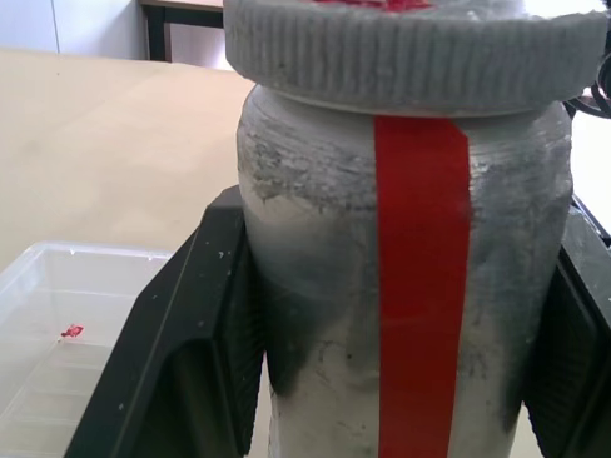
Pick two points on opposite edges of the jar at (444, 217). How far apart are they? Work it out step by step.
Actual size ≈ 4.1 cm
Endpoints: (246, 217), (565, 217)
Size in pixels = 565 - 246 = 319 px
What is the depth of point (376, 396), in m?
0.064
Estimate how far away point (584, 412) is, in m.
0.061
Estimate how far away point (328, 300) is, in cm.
6.1
